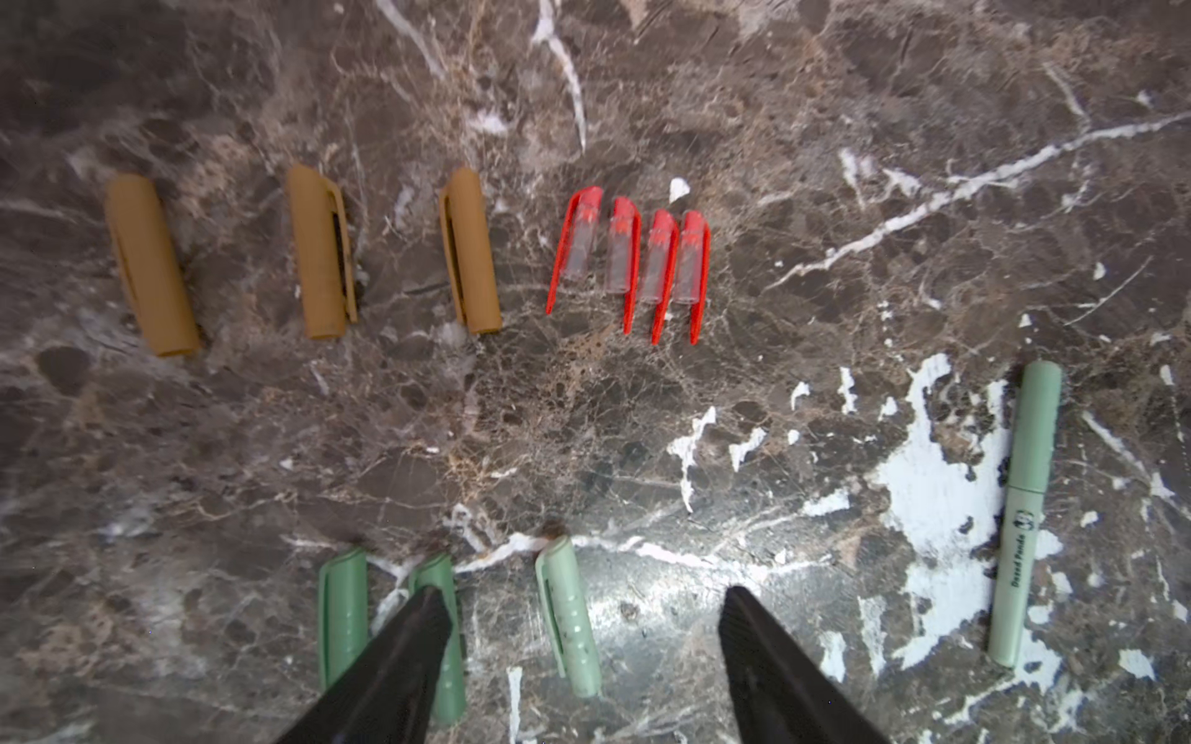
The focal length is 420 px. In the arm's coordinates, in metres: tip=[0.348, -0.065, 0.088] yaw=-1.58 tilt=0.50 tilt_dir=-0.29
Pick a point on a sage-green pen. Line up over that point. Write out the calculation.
Sage-green pen: at (1044, 376)
Going straight down, the gripper lands at: (546, 505)
Offset right in the image ≈ 0.236 m
Offset up in the image ≈ 0.049 m
Image right, in the arm's axes = (cos(yaw), sin(yaw)) = (cos(-1.58), sin(-1.58)) = (-0.009, -1.000)
Image up, in the arm's axes = (-sin(yaw), cos(yaw)) = (1.000, -0.009)
Move = offset right · image right + offset up · image up = 0.236 · (-0.009, -1.000) + 0.049 · (1.000, -0.009) = (0.047, -0.236) m
Goal = tip + move = (0.348, -0.065) + (0.047, -0.236) = (0.395, -0.301) m
Distance to move = √(0.047² + (-0.236)²) = 0.241 m
Lined up already (within 0.02 m)? 0.241 ≥ 0.02, so no
